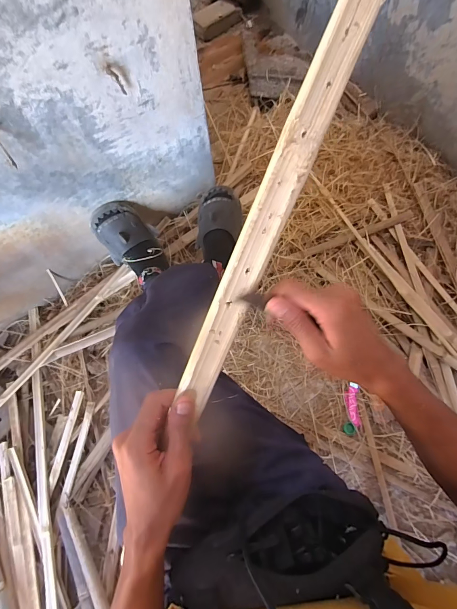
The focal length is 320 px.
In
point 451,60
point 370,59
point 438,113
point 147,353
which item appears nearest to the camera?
point 147,353

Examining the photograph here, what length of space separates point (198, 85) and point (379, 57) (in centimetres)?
76.2

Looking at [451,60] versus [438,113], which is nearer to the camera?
[451,60]

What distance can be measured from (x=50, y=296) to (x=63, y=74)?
2.215ft

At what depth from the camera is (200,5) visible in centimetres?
146.6

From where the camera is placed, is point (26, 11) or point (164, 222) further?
point (164, 222)

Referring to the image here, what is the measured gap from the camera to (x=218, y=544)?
37.0 centimetres

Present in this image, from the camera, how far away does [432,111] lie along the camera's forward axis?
3.373 ft

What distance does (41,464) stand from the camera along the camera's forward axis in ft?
2.85

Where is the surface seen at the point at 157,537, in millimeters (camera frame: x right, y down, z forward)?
(-68, 222, 307)

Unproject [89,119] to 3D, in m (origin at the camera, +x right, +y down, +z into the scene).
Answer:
(-0.287, -0.382, 0.668)

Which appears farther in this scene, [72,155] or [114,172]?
[114,172]

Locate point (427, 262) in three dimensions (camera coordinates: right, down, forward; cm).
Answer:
(60.2, -12.6, 97.6)

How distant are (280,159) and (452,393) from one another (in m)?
0.88

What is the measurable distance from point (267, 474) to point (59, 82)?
30.29 inches

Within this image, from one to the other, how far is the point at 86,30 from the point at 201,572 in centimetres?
79.9

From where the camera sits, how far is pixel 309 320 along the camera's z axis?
0.30 m

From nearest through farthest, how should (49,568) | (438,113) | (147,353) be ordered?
(147,353) < (49,568) < (438,113)

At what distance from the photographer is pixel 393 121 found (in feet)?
3.75

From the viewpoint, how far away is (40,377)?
3.198ft

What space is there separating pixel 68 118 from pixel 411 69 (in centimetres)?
103.5

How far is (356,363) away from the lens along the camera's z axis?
0.967ft

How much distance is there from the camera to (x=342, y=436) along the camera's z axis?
86.9 cm
